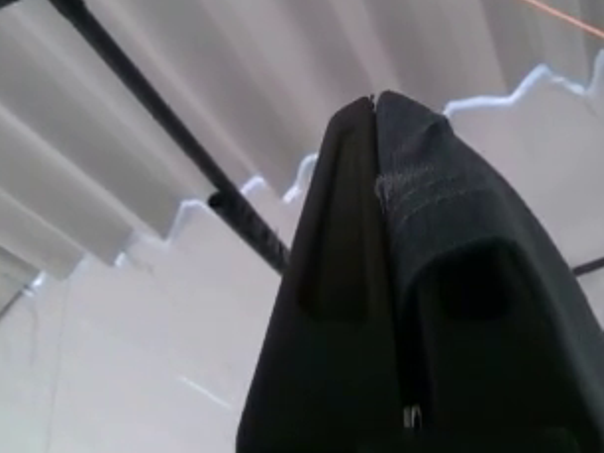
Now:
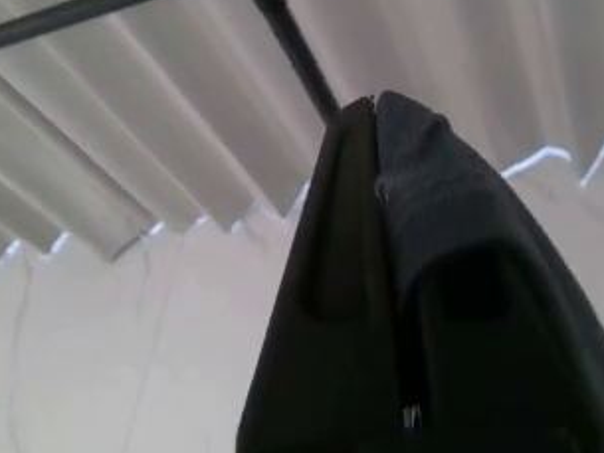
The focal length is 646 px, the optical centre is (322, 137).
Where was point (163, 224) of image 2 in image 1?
[45, 273]
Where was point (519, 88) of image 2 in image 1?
[356, 73]
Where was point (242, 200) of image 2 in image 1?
[121, 231]
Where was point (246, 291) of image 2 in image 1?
[140, 319]
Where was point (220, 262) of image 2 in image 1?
[109, 297]
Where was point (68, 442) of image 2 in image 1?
out of view
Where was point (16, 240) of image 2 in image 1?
out of view
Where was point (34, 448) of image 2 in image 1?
out of view
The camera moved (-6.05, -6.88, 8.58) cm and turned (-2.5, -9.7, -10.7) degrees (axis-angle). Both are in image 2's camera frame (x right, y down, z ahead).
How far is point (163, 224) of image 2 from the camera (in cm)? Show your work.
Match in image 1: (45, 273)
Lens distortion: small
With the camera's turn undone = (45, 273) rotated by (2.5, 9.7, 10.7) degrees = (151, 197)
Parallax in y = 197 - 224 = -27 px
Pixels from centre = 197 - 137 = 60 px
Depth = (focal length * move down - pixels from centre * move ahead) / parallax = (646 * (-6.88) - 60 * 8.58) / (-27) = (-4444.48 - 514.8) / (-27) = -4959.28 / (-27) = 183.7 cm
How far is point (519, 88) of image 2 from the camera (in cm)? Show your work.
Match in image 1: (356, 73)
Lens distortion: small
With the camera's turn undone = (356, 73) rotated by (2.5, 9.7, 10.7) degrees = (482, 61)
Parallax in x = 482 - 519 = -37 px
Pixels from centre = 482 - 322 = 160 px
Depth = (focal length * move right - pixels from centre * move ahead) / parallax = (646 * (-6.05) - 160 * 8.58) / (-37) = (-3908.3 - 1372.8) / (-37) = -5281.1 / (-37) = 142.7 cm
